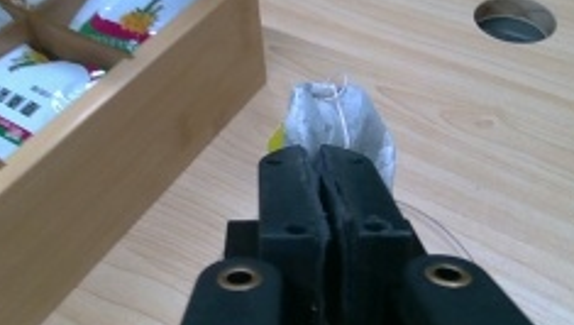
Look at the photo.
Question: Taking depth into account, what's the distance between the surface at <492, 15> and the surface at <374, 13>? Round it. Don't use digits.
Answer: Eight centimetres.

Question: Who's closer to the camera, the surface at <284, 260> or the surface at <216, 47>?
Answer: The surface at <284, 260>.

Question: what's the real distance the surface at <111, 204> to the surface at <431, 157>
Round it. Don't use digits.
Answer: Sixteen centimetres.

Question: how far away is the surface at <374, 13> from the camera in this shot
Round it. Don't use digits.
Answer: Thirty-six centimetres.

